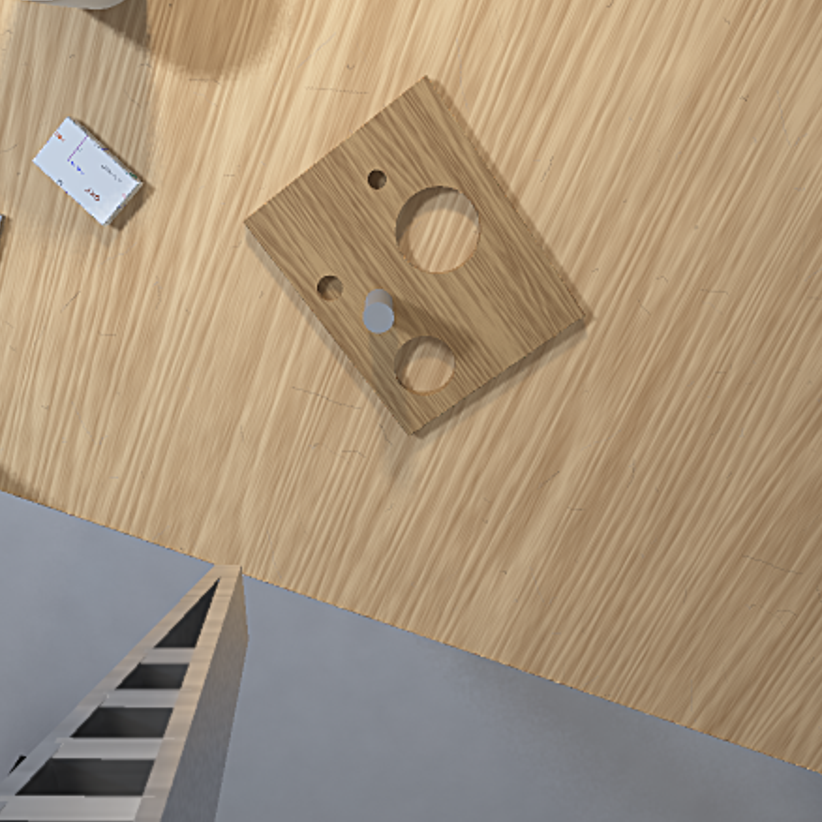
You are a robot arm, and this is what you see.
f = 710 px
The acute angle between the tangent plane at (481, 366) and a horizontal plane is 0 deg.
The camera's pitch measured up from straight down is 18 deg.
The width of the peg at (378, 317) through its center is 2 centimetres.
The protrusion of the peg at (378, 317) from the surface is 5 centimetres.
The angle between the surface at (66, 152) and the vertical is 90 deg.
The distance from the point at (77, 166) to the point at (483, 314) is 27 centimetres.
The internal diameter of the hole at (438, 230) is 5 centimetres.
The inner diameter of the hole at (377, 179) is 1 centimetre.
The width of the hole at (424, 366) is 4 centimetres.
